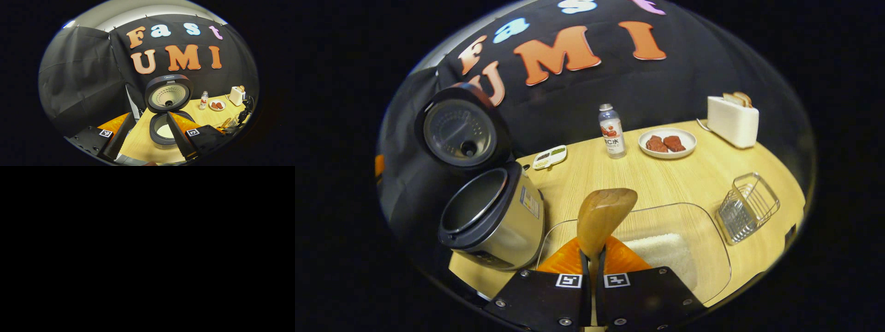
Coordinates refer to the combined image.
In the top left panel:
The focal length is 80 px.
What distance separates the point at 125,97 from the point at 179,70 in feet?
2.905

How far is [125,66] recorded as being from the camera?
1.061 meters

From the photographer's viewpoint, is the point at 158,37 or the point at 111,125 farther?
the point at 158,37

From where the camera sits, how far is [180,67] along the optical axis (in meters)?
0.734

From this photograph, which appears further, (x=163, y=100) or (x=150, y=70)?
(x=150, y=70)

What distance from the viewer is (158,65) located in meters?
0.838

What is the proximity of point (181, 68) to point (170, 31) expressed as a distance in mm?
519

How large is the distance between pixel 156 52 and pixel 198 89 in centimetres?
70.8

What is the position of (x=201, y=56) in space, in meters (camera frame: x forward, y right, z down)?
(0.576, 0.578, -0.334)

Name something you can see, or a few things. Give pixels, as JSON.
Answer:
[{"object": "rice cooker", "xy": [164, 135]}]

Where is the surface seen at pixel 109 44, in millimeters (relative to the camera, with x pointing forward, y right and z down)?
(941, -626, -745)

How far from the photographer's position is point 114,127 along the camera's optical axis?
82mm

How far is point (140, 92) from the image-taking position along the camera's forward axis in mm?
1201

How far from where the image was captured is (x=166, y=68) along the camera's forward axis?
812 mm

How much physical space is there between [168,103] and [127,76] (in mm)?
893

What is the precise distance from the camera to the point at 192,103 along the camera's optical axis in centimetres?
66.5

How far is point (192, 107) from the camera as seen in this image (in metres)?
0.591

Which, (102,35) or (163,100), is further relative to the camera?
(102,35)
